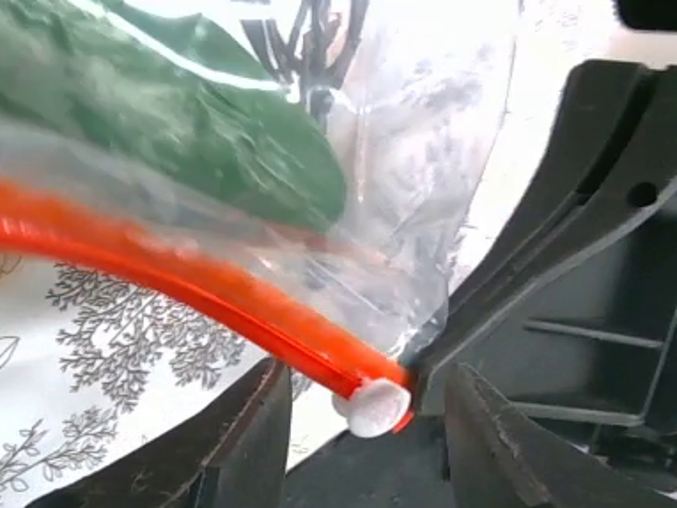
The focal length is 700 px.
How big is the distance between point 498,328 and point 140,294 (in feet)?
0.315

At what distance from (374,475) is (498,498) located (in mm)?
265

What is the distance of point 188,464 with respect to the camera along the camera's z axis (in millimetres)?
88

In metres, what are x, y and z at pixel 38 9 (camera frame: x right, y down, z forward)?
(-0.060, -0.049, 0.144)

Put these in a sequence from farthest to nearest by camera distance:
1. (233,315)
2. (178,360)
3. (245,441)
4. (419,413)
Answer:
(178,360)
(419,413)
(233,315)
(245,441)

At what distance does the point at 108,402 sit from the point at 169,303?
0.032 metres

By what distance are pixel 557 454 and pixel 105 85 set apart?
0.121m

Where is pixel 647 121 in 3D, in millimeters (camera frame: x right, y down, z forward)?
(85, -36, 188)

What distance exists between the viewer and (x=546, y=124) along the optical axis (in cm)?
45.3

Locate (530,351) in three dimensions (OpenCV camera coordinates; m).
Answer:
(0.049, 0.025, 0.173)

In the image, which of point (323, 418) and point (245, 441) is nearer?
point (245, 441)

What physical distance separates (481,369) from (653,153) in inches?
2.97

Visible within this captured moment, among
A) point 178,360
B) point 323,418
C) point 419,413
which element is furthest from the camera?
point 323,418

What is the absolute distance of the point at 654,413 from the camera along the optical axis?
0.191 m

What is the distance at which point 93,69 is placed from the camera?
0.153 metres

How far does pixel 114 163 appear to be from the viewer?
15.6 centimetres

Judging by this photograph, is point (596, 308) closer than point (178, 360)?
Yes

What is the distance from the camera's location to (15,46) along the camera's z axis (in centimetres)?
14.0

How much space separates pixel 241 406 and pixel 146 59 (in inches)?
3.65

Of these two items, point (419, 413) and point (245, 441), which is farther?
point (419, 413)

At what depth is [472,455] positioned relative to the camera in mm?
101

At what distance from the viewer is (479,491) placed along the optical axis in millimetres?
96

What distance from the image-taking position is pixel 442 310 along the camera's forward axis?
0.547 feet
